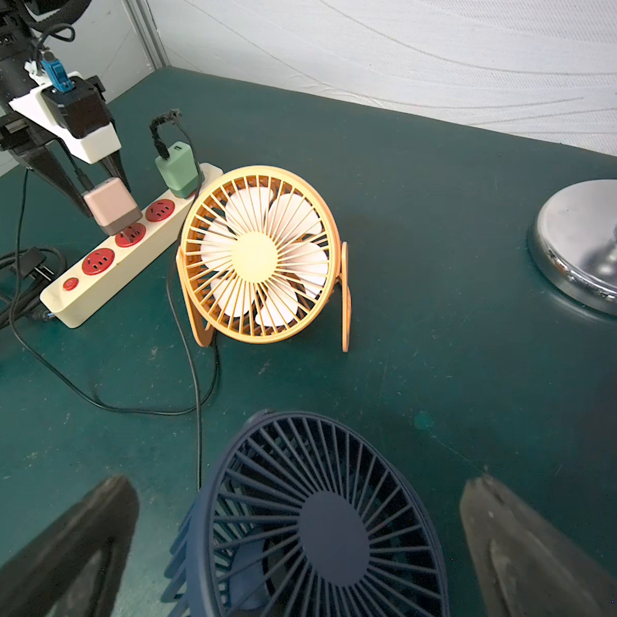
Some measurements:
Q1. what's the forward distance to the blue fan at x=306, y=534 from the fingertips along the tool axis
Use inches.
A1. 1.4 inches.

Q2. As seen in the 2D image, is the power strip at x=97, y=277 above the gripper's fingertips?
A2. Yes.

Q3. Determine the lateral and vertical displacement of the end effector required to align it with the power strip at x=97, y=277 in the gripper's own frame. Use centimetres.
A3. Left: 21.5 centimetres; down: 6.0 centimetres.

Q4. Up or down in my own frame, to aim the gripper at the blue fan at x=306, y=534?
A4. Down.

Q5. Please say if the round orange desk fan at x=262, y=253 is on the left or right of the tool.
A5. Left.

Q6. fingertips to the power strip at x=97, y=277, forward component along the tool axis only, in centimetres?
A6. 29.0 centimetres.

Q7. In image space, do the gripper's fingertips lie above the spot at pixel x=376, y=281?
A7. No.

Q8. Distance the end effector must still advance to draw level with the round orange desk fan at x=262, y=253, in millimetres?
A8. 211 millimetres.

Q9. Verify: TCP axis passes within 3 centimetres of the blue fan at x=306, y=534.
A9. No.

